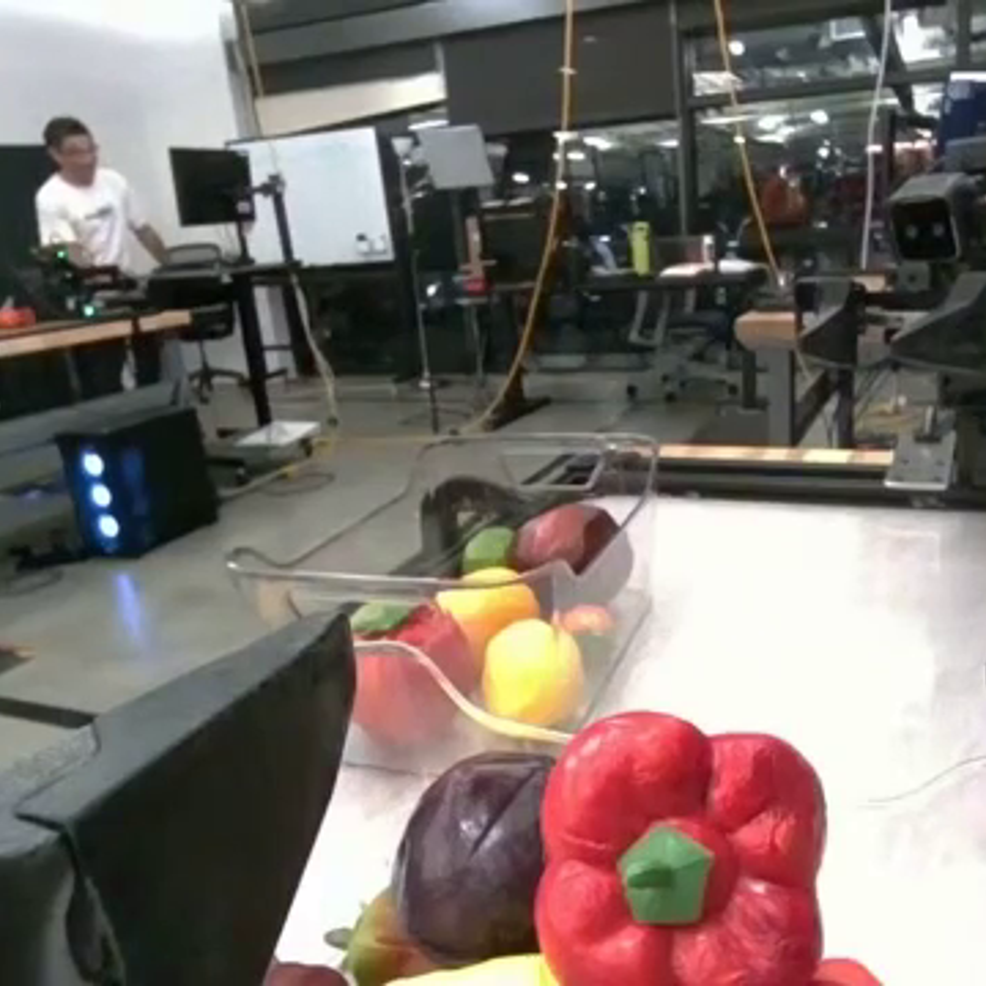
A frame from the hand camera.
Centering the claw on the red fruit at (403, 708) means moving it 100 mm to the left and 178 mm down.
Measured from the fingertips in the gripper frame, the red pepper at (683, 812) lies 10 mm to the right, 79 mm down and 68 mm forward.
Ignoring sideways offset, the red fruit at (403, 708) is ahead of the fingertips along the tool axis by 262 mm.
